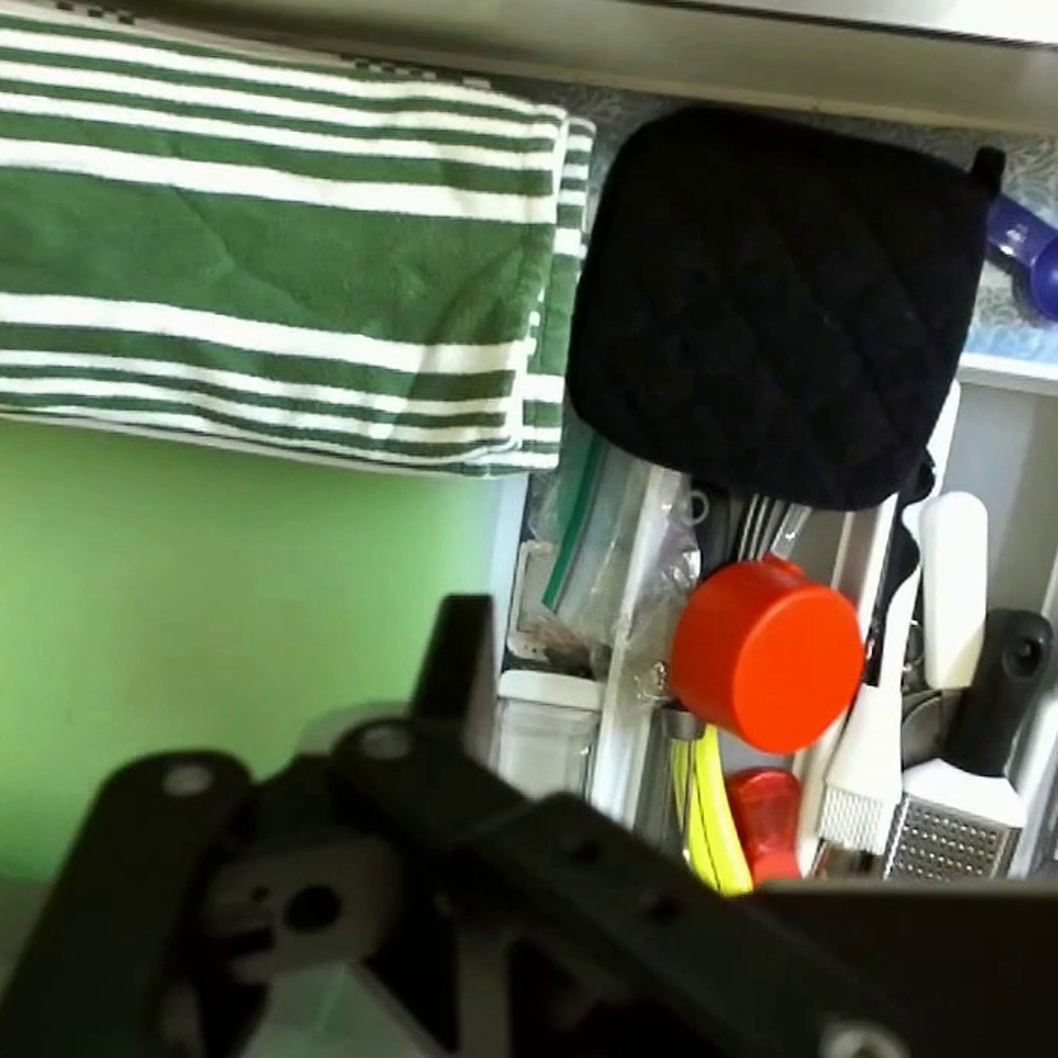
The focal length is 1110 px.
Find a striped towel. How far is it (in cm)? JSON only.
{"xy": [192, 256], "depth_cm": 48.0}
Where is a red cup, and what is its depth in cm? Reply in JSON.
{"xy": [765, 657], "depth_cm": 51.8}
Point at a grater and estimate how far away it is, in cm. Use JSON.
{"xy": [954, 836], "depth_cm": 59.2}
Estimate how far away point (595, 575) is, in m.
0.569
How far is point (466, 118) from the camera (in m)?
0.456
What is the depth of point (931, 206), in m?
0.489
